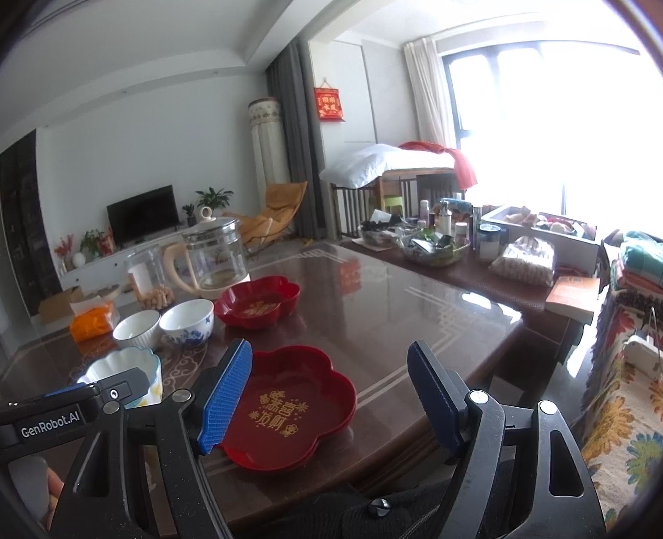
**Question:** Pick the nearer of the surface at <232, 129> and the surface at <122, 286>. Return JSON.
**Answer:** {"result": "surface at <122, 286>"}

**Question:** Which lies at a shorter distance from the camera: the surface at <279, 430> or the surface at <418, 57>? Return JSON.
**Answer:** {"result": "surface at <279, 430>"}

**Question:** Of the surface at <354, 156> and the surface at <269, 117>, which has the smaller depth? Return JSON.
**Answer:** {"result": "surface at <354, 156>"}

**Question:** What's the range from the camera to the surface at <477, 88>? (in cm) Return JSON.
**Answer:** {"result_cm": 224}

